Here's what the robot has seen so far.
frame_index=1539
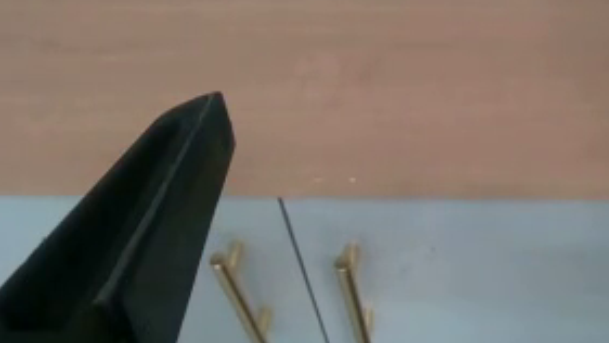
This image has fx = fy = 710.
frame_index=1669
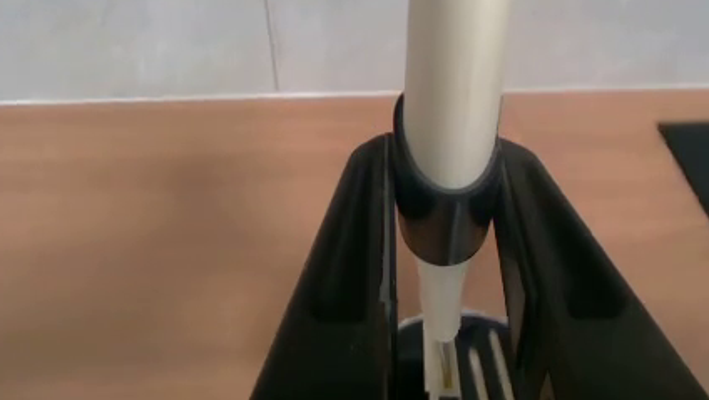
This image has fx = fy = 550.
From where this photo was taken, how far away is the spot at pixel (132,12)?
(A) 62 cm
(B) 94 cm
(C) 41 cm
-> (A)
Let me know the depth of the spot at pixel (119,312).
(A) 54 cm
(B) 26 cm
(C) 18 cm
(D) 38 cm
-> (A)
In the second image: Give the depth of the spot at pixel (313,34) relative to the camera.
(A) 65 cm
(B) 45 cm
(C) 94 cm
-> (A)
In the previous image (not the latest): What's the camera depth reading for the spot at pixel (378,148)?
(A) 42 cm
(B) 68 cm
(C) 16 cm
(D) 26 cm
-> (A)
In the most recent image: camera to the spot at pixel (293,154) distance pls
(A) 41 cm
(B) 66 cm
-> (B)
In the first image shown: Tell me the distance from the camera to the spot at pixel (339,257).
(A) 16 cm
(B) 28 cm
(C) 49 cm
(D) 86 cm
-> (C)
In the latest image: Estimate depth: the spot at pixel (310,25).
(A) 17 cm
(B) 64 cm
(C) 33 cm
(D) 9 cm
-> (B)
